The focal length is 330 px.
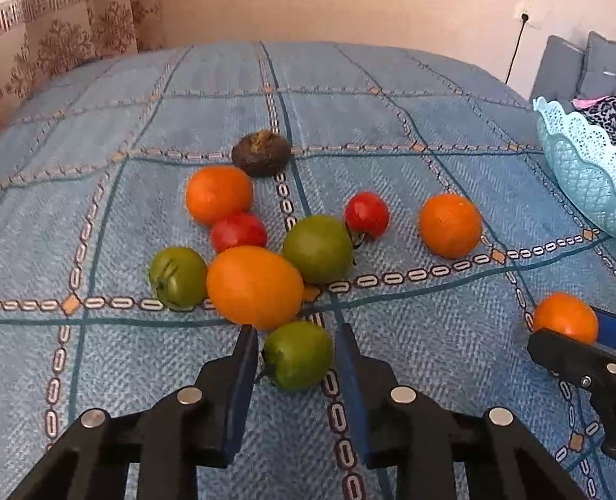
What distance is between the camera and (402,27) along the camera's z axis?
1.028 meters

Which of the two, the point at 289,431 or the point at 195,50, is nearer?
the point at 289,431

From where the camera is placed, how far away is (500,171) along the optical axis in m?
0.258

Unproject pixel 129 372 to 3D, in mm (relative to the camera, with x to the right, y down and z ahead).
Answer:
(-78, 54, 121)

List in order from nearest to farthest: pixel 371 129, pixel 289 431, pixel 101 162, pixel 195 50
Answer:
pixel 289 431
pixel 101 162
pixel 371 129
pixel 195 50

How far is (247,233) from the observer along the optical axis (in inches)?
6.25

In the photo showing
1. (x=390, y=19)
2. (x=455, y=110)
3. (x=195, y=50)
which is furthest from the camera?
(x=390, y=19)

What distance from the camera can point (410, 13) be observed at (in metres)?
0.980

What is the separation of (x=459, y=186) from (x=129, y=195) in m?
0.243

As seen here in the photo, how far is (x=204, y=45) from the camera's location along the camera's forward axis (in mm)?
471

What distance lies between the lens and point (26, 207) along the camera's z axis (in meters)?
0.178

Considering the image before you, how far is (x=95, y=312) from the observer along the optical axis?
5.36 inches

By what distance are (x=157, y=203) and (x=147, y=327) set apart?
88mm

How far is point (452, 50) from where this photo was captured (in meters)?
1.101

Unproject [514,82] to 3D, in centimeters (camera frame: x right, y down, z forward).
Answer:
(101.9, -81.6, 121.1)

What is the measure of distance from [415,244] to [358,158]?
9.2 cm

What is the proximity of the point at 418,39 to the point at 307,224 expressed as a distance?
1.316 metres

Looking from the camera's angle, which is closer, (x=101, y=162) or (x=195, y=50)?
(x=101, y=162)

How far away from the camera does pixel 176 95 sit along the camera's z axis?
1.000 feet

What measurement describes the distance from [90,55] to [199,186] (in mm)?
619

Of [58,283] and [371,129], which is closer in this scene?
[58,283]

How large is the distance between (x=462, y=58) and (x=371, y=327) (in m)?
1.458

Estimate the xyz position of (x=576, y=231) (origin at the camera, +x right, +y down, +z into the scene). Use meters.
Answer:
(0.235, -0.016, 0.214)
